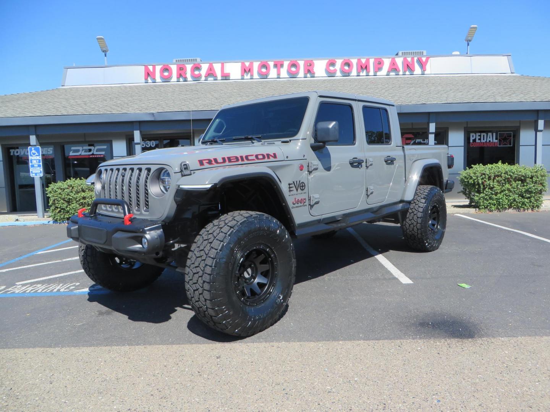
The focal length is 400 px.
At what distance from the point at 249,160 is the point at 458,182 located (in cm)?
1254

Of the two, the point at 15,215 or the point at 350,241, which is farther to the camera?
the point at 15,215

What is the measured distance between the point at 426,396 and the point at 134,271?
10.6 feet

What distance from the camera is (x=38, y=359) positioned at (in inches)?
121

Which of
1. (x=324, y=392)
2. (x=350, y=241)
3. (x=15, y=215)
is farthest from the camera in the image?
(x=15, y=215)

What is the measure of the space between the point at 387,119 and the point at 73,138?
12358mm

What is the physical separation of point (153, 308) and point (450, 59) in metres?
17.1

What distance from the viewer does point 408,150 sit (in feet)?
18.8

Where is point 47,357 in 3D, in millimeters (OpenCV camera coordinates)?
(-1745, 1163, 3090)

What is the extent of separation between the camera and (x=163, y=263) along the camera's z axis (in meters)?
3.60

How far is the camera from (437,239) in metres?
6.12

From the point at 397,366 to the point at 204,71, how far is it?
16560 millimetres

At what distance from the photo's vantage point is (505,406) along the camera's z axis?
231 cm

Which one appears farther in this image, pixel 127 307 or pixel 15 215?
pixel 15 215

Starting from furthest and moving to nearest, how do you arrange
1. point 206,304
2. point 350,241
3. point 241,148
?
1. point 350,241
2. point 241,148
3. point 206,304

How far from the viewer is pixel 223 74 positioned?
1733 cm

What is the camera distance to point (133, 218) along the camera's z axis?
326 cm

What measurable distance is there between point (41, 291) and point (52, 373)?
2284 millimetres

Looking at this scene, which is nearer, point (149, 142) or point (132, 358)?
point (132, 358)

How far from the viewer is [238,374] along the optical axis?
277 cm

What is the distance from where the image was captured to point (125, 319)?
12.5ft

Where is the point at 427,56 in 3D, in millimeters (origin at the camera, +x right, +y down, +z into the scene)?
(6452, -6323, 17062)

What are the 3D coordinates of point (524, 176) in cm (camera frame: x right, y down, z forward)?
(652, -76, 1055)
